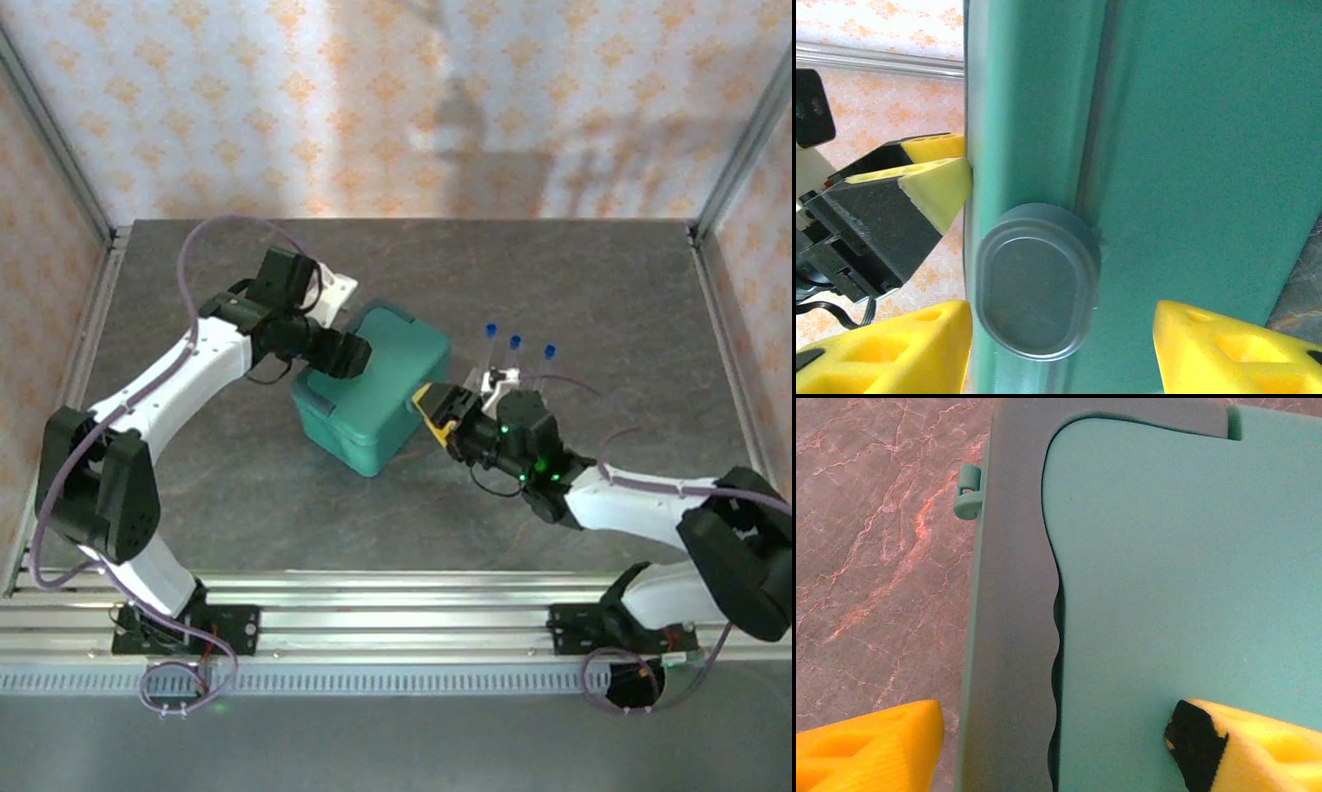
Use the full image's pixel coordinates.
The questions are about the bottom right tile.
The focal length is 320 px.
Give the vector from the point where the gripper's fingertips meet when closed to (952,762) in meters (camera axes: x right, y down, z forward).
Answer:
(-0.071, 0.079, 0.124)

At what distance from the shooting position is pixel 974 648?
3.23 inches

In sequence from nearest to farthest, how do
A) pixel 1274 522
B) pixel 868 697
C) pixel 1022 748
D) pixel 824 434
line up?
pixel 1022 748
pixel 1274 522
pixel 868 697
pixel 824 434

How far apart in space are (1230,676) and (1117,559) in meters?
0.047

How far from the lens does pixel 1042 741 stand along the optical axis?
0.264ft

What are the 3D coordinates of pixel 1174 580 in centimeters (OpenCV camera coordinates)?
(3.5, -0.4, 9.5)

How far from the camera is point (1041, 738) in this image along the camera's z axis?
0.264 ft

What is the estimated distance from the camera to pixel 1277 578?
10.0 cm

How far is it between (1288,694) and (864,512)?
26.4 centimetres

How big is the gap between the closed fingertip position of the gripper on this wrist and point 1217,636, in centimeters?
5.2

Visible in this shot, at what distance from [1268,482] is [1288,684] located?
0.210 ft

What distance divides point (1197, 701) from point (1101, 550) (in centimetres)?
4.9

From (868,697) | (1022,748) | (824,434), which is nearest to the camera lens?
(1022,748)

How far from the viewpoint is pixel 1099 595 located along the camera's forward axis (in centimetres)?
9.1

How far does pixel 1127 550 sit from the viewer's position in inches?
3.71

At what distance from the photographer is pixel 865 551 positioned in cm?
22.8

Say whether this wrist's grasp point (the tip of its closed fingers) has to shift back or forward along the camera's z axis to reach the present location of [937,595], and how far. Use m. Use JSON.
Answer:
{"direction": "forward", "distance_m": 0.138}

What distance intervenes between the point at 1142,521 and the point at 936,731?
0.085m

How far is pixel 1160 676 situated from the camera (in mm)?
91

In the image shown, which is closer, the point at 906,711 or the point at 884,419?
the point at 906,711

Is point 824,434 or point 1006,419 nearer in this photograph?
point 1006,419

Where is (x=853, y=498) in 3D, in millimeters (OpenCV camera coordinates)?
(-146, -70, 232)

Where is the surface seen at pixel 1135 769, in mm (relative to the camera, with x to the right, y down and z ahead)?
(21, 46, 85)

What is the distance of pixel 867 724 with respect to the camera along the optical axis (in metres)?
0.075

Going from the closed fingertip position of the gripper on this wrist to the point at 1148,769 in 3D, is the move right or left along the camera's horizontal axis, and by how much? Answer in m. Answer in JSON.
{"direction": "right", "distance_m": 0.024}

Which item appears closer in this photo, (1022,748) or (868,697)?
(1022,748)

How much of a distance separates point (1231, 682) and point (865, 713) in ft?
0.724
